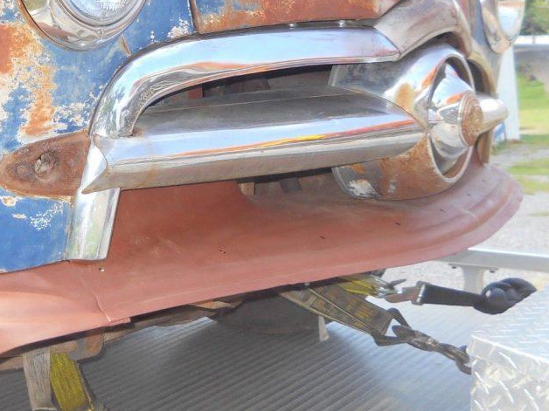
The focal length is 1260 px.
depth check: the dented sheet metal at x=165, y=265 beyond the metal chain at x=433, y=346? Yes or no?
no

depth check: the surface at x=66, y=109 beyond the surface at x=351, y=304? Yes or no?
no

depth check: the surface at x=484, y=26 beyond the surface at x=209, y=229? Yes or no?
yes

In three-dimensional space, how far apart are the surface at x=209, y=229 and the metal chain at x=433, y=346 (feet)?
2.0 ft

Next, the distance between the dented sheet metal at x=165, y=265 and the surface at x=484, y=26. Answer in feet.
3.7 ft

